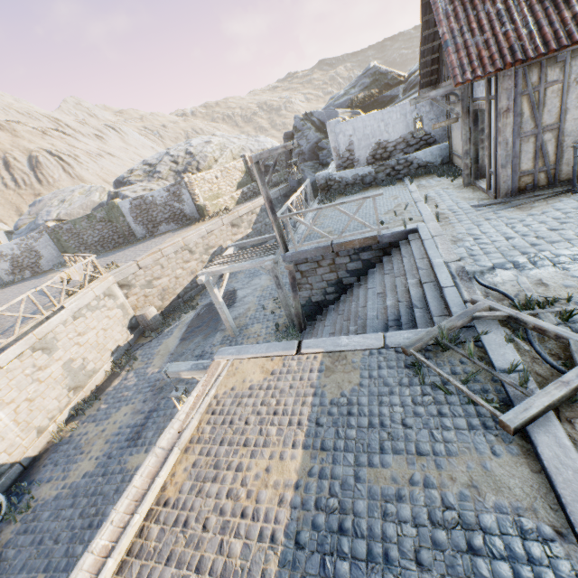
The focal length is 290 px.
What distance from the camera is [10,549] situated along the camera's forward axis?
694 cm

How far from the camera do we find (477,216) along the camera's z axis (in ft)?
23.7

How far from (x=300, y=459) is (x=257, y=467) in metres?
0.50

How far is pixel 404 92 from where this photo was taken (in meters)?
24.1

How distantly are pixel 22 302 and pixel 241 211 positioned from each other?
12821 millimetres

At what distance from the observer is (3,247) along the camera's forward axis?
75.1 ft

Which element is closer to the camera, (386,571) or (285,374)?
(386,571)

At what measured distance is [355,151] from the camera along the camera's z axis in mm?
13758

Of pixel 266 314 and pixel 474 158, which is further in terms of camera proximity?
pixel 266 314

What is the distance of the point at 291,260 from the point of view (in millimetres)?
9234

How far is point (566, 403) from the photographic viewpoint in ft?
9.32

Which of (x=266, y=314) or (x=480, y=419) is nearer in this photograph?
(x=480, y=419)

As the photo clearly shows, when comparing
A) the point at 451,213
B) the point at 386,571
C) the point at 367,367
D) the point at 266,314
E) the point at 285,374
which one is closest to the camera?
the point at 386,571

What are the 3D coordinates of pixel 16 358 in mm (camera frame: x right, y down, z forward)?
(-9142, 2350, 9703)

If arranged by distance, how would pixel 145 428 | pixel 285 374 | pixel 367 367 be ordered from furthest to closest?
pixel 145 428 > pixel 285 374 > pixel 367 367

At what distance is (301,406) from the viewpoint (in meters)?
3.83

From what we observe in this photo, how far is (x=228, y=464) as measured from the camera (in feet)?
11.2

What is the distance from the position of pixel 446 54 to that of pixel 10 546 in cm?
1569

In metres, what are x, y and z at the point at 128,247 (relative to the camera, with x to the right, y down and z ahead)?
(-11.71, -3.07, 21.11)

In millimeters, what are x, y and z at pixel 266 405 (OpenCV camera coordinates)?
(-310, 1624, 4043)

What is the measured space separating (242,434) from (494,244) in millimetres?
5883

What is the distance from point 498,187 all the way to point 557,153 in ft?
4.06

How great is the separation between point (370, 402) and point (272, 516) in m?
1.61
